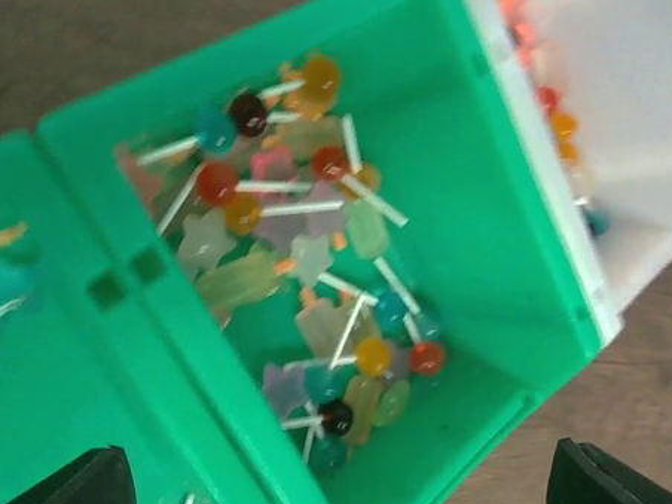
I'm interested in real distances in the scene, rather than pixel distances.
### How much is the distance from the point at <269, 301> to the point at <257, 165>?
5.0 cm

### Checking: how far is the point at <269, 301> from my camera right now?
21.8 cm

### Estimate, in the real 3D scene, the distance from the point at <558, 332> to the point at <396, 183>.
8.0 cm

